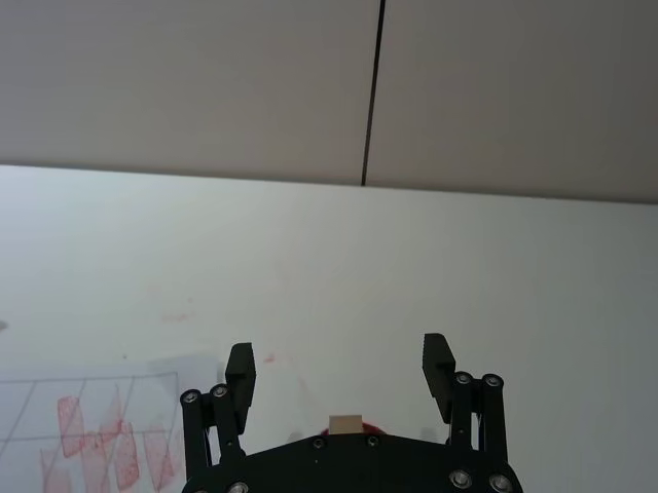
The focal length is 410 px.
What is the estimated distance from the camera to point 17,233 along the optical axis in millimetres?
357

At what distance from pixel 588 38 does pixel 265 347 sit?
40.1 centimetres

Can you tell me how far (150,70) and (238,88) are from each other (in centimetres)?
8.8

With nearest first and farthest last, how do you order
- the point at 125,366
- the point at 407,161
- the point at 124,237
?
the point at 125,366
the point at 124,237
the point at 407,161

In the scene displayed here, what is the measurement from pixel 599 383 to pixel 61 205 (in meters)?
0.49

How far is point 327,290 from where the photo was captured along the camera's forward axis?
1.145 feet

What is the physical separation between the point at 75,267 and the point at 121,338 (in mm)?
87

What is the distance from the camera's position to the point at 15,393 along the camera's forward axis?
26.9 cm

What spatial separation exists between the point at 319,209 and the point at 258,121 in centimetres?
11.5

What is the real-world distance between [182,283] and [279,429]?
5.81 inches

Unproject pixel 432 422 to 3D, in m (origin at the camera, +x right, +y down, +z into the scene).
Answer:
(0.070, 0.122, 0.277)

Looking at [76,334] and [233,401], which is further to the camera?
[76,334]

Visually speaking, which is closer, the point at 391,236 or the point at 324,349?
the point at 324,349

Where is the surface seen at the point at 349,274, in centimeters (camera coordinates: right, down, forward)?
(1.6, 2.5, 36.3)

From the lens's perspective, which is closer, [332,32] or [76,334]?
[76,334]

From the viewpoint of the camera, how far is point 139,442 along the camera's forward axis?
25.4cm

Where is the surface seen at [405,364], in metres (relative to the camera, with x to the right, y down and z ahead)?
(0.056, 0.089, 0.304)

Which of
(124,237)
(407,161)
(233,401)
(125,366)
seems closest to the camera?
(233,401)

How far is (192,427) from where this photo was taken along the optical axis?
0.13 m

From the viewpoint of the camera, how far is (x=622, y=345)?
0.33 meters

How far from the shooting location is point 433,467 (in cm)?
10.1

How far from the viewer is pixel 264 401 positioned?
0.911 ft

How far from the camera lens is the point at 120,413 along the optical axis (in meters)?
0.27
